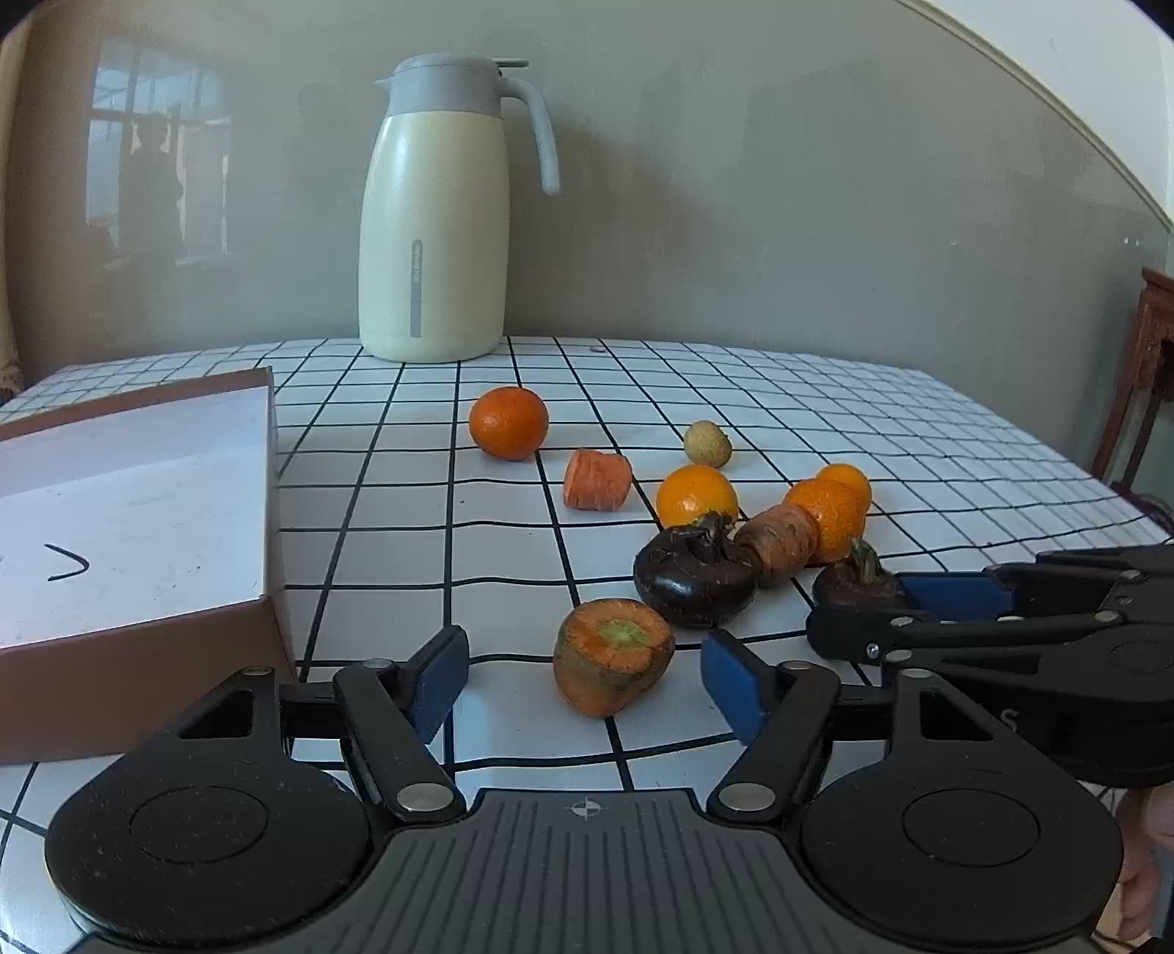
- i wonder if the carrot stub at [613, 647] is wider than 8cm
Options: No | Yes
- No
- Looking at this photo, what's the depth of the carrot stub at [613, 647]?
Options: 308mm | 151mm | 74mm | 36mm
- 151mm
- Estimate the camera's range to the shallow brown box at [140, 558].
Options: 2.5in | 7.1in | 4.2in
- 7.1in
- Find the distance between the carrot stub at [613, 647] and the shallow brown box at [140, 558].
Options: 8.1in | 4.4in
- 8.1in
